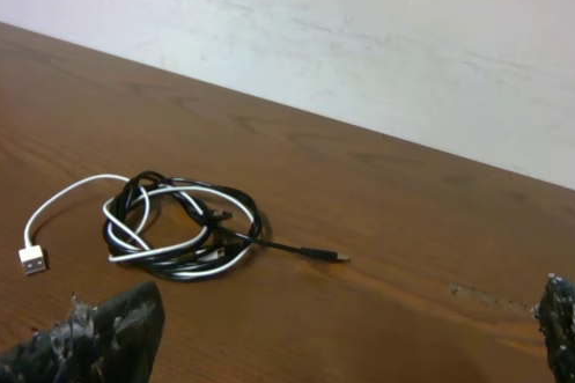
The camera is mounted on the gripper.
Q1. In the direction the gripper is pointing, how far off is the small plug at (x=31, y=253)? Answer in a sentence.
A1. The remaining forward travel before the fingers are even with the small plug at (x=31, y=253) is 166 mm.

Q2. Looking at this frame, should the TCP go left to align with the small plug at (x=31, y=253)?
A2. yes

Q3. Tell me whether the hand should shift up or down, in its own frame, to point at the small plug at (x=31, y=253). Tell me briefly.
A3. Move the gripper down.

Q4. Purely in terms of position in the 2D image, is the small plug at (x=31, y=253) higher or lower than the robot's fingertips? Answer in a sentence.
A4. In the 2D image, the small plug at (x=31, y=253) appears higher than the robot's fingertips.

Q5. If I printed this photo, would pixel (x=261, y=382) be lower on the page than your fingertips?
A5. Yes.

